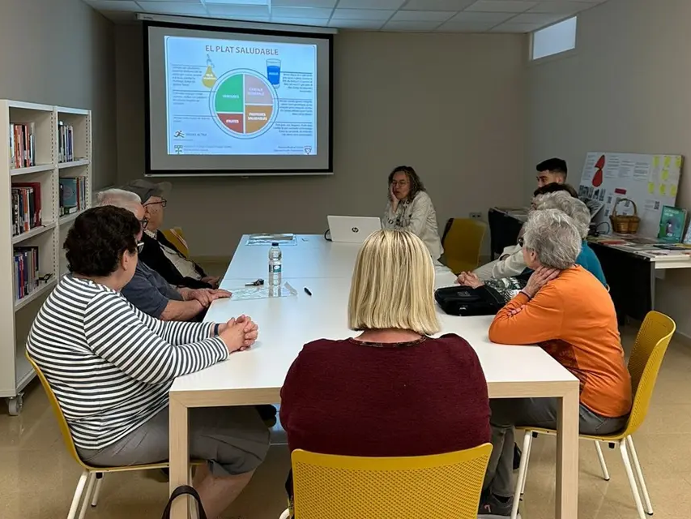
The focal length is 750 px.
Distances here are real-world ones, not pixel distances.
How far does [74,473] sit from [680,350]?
12.6 feet

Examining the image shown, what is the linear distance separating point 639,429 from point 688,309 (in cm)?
169

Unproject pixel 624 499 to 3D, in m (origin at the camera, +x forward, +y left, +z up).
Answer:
(2.91, -1.09, -0.94)

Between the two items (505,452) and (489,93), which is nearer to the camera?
(505,452)

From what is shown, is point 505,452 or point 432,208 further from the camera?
point 432,208

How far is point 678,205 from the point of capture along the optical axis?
5113mm

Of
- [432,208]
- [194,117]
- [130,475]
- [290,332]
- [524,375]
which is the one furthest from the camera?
[194,117]

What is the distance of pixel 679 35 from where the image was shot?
5.07 m

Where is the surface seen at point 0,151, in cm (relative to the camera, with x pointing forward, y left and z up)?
(357, 162, 51)

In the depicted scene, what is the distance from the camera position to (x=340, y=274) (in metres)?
3.82

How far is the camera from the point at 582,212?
136 inches

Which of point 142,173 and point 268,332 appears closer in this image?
point 268,332

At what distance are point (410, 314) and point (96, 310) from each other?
89cm

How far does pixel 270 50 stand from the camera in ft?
25.1

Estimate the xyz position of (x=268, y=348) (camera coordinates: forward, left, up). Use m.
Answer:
(2.39, 0.24, -0.28)

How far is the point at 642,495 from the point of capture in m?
2.86

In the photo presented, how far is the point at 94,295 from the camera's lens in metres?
2.10

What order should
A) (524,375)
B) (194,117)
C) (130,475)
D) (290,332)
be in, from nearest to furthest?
1. (524,375)
2. (290,332)
3. (130,475)
4. (194,117)

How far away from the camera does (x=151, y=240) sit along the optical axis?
3.78 meters

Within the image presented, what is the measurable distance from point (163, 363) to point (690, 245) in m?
3.82

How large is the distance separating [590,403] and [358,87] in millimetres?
6181

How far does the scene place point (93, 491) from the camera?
9.20 feet

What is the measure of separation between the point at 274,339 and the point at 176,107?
216 inches
